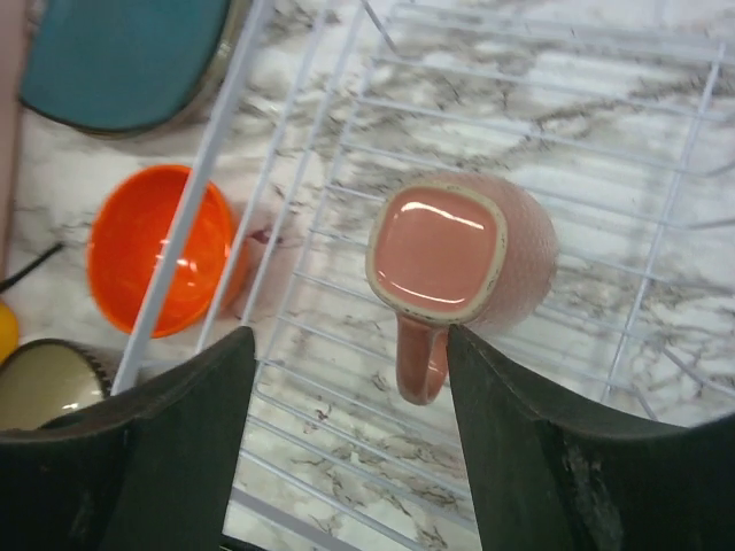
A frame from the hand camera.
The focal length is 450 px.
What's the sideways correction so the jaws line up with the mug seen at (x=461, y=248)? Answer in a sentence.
Relative to the jaws, the side-to-side position of the mug seen at (x=461, y=248) is 3.6 centimetres right.

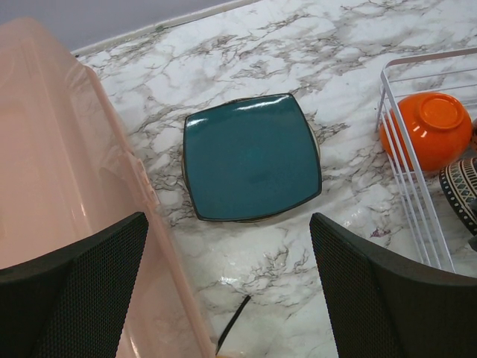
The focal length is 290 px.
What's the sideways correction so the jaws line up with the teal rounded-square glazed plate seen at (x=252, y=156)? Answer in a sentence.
Relative to the jaws, the side-to-side position of the teal rounded-square glazed plate seen at (x=252, y=156) is 2.3 centimetres right.

